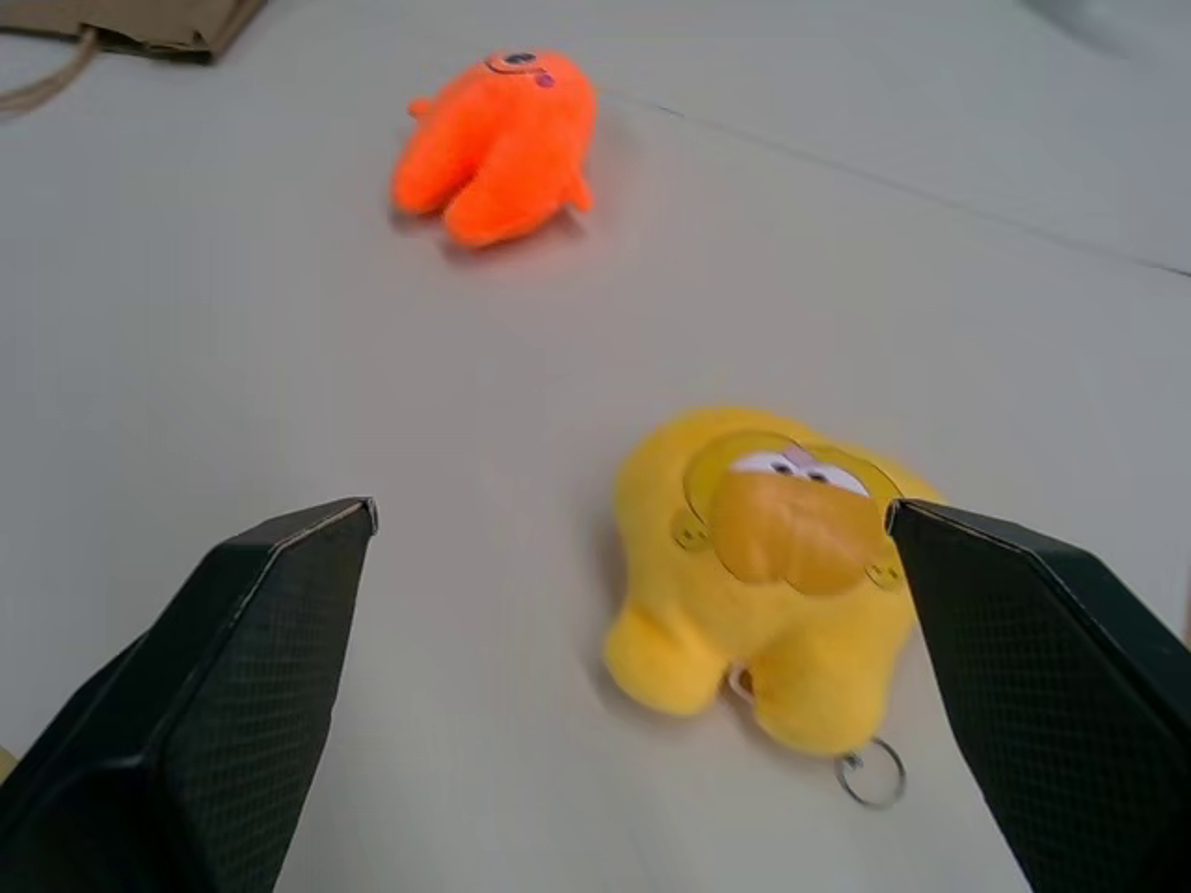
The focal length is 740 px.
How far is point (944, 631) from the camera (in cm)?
8.8
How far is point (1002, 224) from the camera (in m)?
0.356
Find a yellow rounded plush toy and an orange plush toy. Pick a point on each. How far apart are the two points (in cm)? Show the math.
Yellow rounded plush toy: at (767, 575), depth ≈ 18.1 cm
Orange plush toy: at (497, 147), depth ≈ 30.5 cm
Offset across the image ≈ 17.5 cm
Depth offset = 30.5 - 18.1 = 12.4 cm
Total distance = √(offset across the image² + depth offset²) = √(17.5² + 12.4²) = 21.4 cm
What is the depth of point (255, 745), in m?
0.066
